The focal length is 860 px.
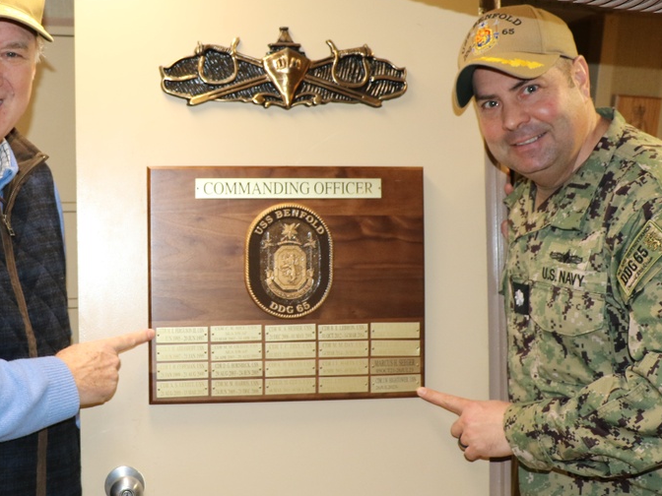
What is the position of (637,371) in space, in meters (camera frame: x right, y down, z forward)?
(0.53, 0.21, 1.53)

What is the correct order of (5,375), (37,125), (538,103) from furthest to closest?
(37,125)
(538,103)
(5,375)

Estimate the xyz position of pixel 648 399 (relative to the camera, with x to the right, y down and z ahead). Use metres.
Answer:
(0.54, 0.26, 1.50)

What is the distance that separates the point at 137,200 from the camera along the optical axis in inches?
69.1

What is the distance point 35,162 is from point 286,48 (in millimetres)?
563

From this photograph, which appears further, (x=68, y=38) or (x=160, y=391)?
(x=68, y=38)

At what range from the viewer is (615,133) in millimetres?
1730

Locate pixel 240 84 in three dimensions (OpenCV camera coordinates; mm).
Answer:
(-188, -341, 1785)

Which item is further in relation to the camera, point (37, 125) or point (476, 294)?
point (37, 125)

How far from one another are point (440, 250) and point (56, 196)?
0.84 meters

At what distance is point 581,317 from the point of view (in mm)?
1641

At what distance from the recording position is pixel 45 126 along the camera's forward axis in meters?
3.16

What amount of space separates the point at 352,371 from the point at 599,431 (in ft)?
1.73

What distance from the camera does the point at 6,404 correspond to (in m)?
1.41

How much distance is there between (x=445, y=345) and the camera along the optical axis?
192cm

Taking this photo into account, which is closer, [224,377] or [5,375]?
[5,375]

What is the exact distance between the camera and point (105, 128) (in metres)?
1.74

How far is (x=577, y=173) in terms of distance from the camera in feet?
5.66

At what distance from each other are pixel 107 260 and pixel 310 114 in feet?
1.72

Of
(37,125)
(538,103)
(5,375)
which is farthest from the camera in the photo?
(37,125)

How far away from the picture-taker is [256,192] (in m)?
1.79

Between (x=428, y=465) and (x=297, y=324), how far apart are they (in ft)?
1.43

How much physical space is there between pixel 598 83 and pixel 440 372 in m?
1.86
